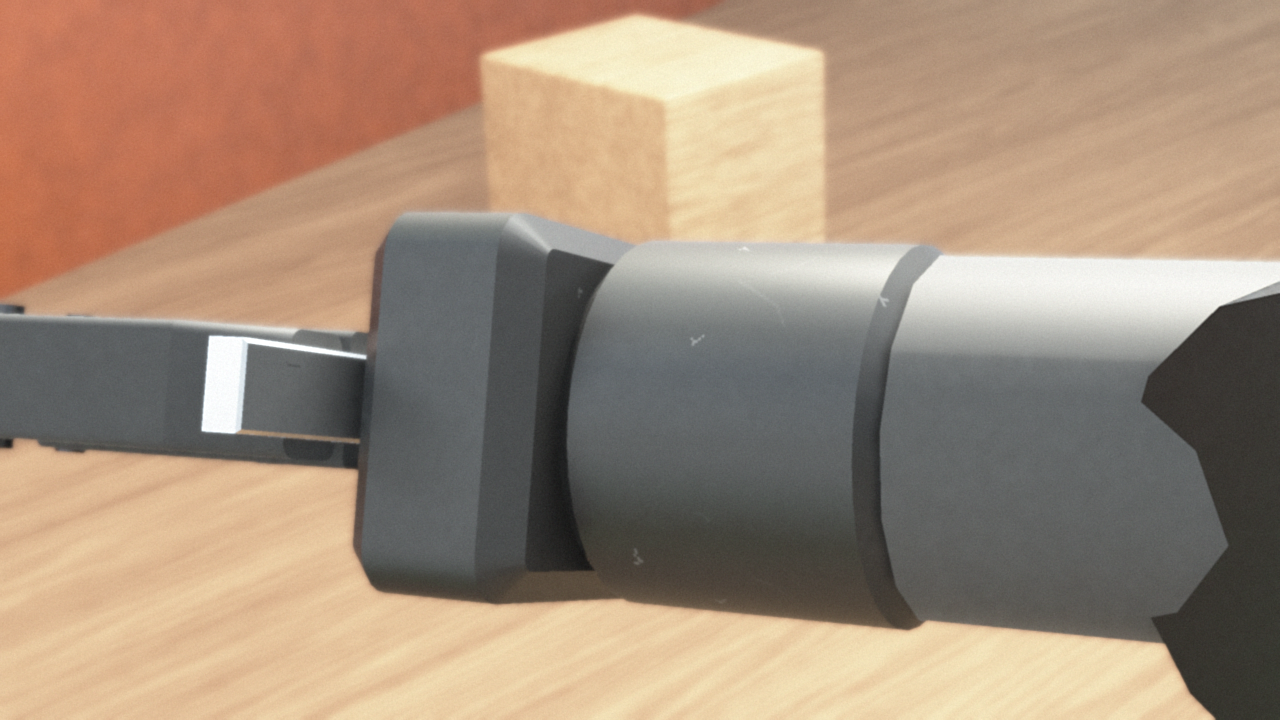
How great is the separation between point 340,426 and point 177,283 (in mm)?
3361

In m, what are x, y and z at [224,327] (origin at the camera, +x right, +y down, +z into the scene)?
(-0.054, -0.004, 0.280)

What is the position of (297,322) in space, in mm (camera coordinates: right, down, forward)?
(-538, -59, 3369)

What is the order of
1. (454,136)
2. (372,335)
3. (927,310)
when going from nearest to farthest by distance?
(927,310), (372,335), (454,136)

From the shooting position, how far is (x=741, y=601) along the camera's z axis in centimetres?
27.9

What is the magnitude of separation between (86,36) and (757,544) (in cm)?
348.6

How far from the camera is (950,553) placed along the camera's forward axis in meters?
0.26

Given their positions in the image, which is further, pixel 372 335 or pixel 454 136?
pixel 454 136

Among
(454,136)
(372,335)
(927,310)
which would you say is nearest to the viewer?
(927,310)

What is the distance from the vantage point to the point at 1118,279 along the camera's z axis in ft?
0.85

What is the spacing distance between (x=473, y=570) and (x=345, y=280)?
3.31 meters

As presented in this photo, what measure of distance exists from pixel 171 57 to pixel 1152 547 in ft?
12.00

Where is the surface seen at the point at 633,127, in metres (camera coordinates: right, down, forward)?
(-0.009, -0.337, 3.104)

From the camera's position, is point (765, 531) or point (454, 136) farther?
point (454, 136)

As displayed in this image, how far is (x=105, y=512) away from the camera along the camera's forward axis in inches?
108.54

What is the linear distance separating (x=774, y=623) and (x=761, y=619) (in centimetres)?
1.7

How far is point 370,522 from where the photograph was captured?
27.9cm

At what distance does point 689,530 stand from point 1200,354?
0.07m

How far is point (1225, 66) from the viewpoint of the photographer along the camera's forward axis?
15.033 feet

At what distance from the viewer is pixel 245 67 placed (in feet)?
12.85

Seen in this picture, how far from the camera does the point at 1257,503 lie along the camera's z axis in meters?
0.24

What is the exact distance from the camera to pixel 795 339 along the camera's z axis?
265 mm
